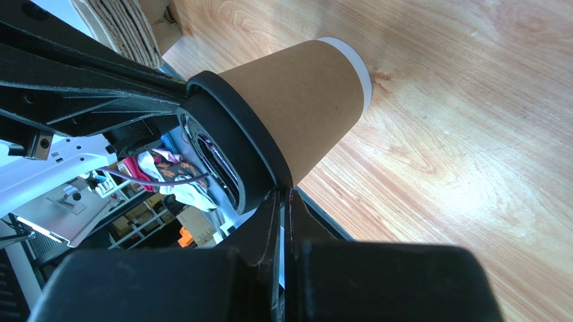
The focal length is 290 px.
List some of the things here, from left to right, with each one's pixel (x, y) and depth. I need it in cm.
- cardboard box: [121, 226], 450.1 cm
- cardboard box: [152, 201], 455.3 cm
- cardboard box: [166, 32], 35.0 cm
- cardboard box: [191, 218], 399.3 cm
- white cloth: [192, 194], 91.1 cm
- brown paper cup: [307, 95], 16.2 cm

